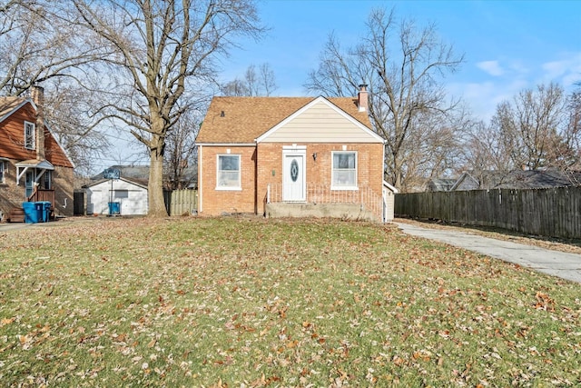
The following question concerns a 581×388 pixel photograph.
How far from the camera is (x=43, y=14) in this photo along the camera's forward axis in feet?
46.7

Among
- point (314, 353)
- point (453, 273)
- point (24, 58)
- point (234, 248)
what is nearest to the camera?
point (314, 353)

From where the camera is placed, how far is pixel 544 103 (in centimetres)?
3669

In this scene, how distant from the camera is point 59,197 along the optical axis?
2383 cm

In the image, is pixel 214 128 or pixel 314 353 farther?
pixel 214 128

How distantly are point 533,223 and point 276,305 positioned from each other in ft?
43.5

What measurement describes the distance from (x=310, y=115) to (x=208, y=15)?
772cm

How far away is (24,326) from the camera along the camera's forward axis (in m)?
4.96

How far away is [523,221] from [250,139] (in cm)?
1247

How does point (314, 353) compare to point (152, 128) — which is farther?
point (152, 128)

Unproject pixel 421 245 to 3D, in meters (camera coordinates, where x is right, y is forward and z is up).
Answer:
(3.76, 10.45, -1.48)

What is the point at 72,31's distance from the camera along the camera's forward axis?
591 inches

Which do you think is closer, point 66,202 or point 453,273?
point 453,273

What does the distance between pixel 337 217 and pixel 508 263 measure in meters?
7.73

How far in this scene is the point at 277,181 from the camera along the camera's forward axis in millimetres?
16891

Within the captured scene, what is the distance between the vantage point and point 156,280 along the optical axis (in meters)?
6.84

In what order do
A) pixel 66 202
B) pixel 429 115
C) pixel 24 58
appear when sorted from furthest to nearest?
pixel 429 115
pixel 66 202
pixel 24 58

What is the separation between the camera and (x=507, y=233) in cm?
1479

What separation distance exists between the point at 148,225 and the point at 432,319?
11.1m

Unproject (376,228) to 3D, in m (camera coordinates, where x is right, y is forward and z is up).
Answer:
(3.06, 12.99, -1.23)

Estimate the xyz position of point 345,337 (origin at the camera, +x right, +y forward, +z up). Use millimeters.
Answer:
(685, 4543, -1789)

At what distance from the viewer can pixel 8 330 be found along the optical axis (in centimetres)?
483

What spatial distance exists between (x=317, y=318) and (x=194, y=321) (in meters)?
1.71
